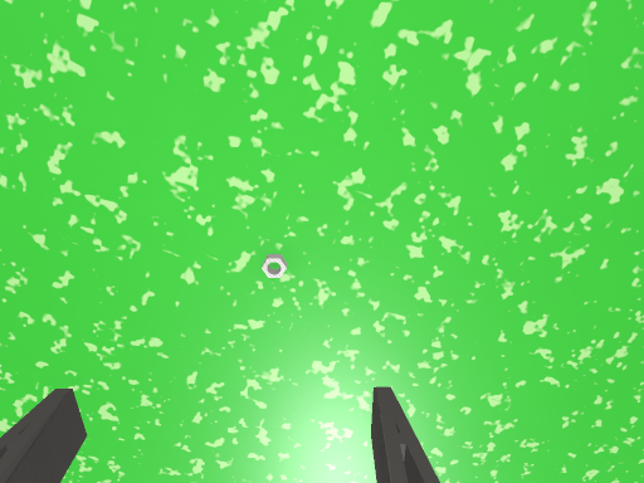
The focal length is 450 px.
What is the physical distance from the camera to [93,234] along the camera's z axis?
0.199m

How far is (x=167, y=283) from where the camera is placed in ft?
0.688

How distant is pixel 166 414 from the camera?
0.794 ft

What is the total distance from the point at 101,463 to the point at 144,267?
13.2cm

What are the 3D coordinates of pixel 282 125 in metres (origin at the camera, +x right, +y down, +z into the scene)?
(-0.016, -0.047, 0.181)

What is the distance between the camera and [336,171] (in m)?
0.189

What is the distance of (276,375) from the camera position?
0.762ft

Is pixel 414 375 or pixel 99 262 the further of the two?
pixel 414 375

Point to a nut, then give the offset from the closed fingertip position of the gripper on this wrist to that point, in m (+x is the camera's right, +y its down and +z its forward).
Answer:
(269, 269), offset (0.003, -0.035, 0.079)

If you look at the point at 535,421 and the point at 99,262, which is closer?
the point at 99,262

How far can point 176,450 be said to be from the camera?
0.253m

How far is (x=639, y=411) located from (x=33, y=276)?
317 mm

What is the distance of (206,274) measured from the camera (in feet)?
0.683

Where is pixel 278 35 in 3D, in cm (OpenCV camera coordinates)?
(-1.6, -7.6, 16.8)

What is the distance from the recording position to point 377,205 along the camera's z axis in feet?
0.641

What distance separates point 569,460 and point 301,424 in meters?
0.156

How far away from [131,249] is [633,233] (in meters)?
0.225

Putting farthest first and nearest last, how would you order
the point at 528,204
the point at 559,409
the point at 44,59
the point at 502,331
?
the point at 559,409 → the point at 502,331 → the point at 528,204 → the point at 44,59
